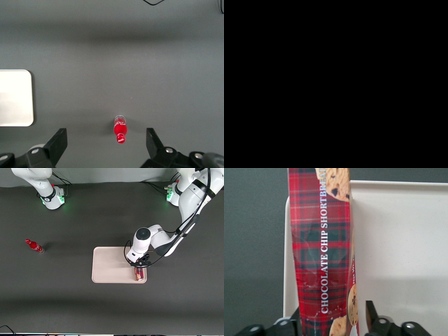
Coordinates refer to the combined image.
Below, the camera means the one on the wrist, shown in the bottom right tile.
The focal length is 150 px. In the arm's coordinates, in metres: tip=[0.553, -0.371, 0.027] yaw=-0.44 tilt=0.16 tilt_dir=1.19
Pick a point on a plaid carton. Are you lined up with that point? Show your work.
Plaid carton: at (321, 259)
Going straight down, the gripper lands at: (337, 300)
Error right in the image ≈ 0.001 m
Error up in the image ≈ 0.052 m
Image right, in the arm's axes = (cos(yaw), sin(yaw)) = (cos(-0.44), sin(-0.44)) = (0.905, -0.426)
Image up, in the arm's axes = (-sin(yaw), cos(yaw)) = (0.426, 0.905)
Move = error right × image right + error up × image up = 0.001 × (0.905, -0.426) + 0.052 × (0.426, 0.905) = (0.023, 0.047) m
Goal = tip + move = (0.553, -0.371) + (0.023, 0.047) = (0.576, -0.324) m
Length of the move = √(0.023² + 0.047²) = 0.052 m
Lined up (within 0.02 m)? 0.052 ≥ 0.02, so no
